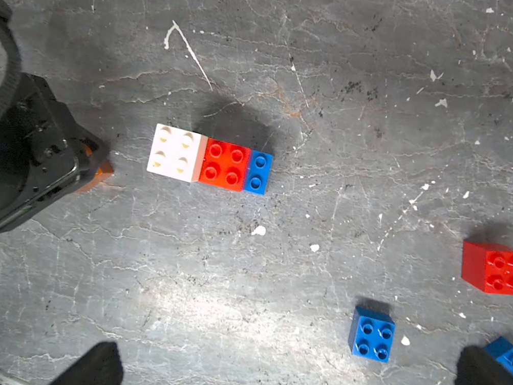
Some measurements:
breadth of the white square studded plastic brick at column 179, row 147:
4 centimetres
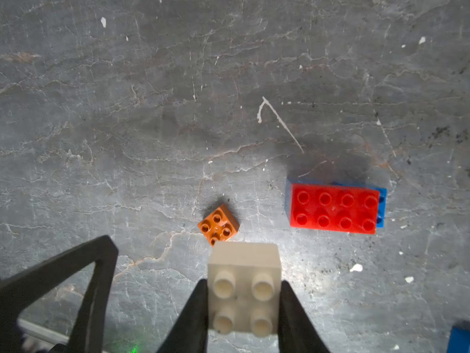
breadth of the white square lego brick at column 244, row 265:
3 centimetres
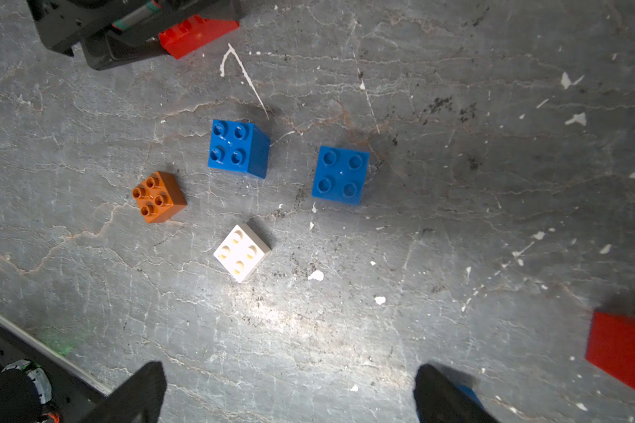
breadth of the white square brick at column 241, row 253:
3 centimetres
